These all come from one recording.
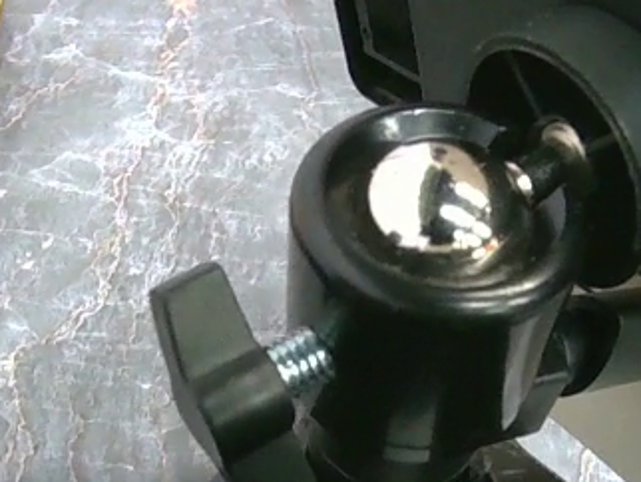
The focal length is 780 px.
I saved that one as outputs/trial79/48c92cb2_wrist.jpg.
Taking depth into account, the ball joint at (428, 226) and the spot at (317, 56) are 309 millimeters apart.
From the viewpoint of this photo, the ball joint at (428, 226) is 71 millimeters away.
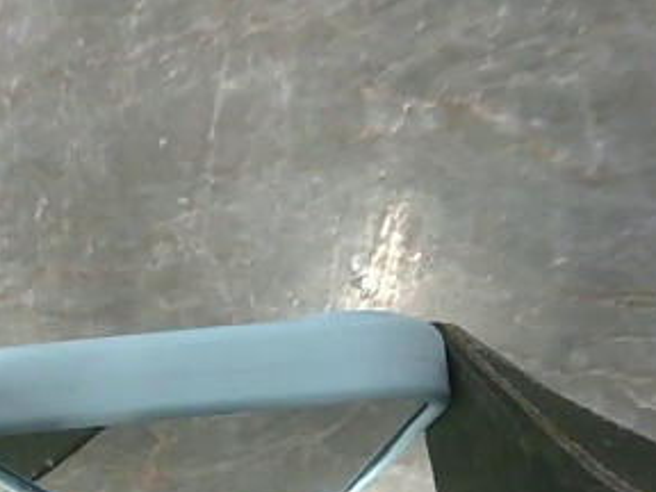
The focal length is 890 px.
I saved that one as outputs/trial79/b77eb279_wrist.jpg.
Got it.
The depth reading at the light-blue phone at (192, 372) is 117 millimeters.
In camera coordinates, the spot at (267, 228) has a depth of 331 millimeters.
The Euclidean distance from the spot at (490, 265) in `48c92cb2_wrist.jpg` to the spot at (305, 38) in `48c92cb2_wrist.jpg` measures 323 millimeters.
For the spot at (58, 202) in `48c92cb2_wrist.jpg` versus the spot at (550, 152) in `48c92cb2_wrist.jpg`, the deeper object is the spot at (58, 202) in `48c92cb2_wrist.jpg`.
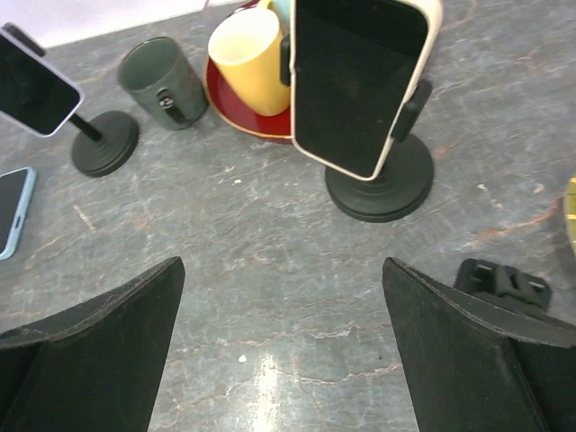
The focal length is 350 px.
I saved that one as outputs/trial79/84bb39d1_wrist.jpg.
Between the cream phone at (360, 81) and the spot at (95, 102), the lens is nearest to the cream phone at (360, 81).
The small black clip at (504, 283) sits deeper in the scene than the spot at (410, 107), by 46 millimeters.
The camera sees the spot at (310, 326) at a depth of 336 millimeters.
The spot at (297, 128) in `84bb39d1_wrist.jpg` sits 270 millimeters from the camera.
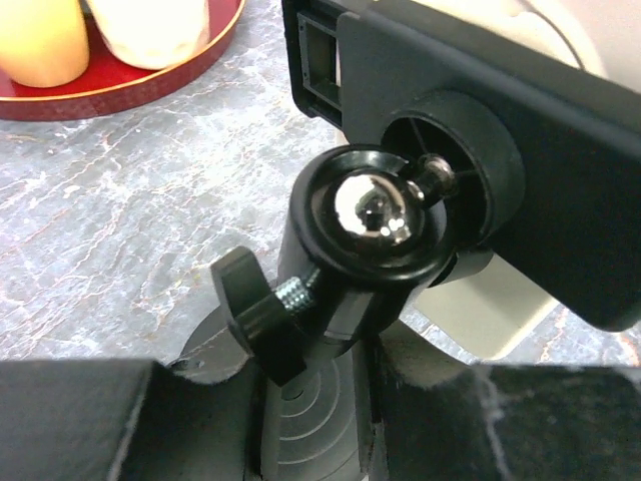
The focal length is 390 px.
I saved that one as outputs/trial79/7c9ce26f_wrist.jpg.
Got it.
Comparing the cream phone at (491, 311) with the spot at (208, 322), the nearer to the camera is the cream phone at (491, 311).
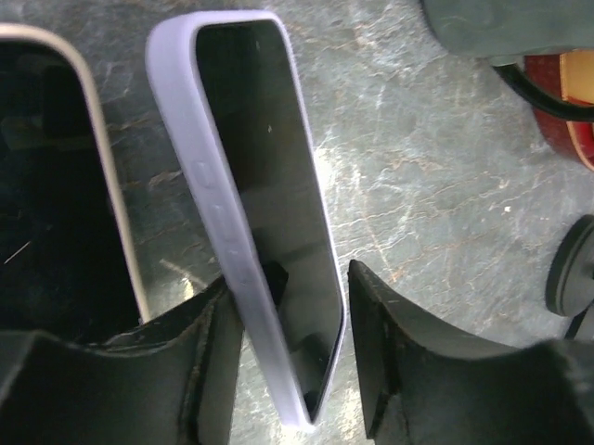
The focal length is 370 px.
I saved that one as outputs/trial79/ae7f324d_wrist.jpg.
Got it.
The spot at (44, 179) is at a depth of 107 millimeters.
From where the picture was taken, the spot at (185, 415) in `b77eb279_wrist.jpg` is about 118 millimeters away.
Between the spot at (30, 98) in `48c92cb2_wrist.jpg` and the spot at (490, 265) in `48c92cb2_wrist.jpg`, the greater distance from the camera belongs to the spot at (30, 98) in `48c92cb2_wrist.jpg`.
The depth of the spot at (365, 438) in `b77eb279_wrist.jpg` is 145 millimeters.
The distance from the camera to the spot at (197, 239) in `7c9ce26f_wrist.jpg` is 247 millimeters.
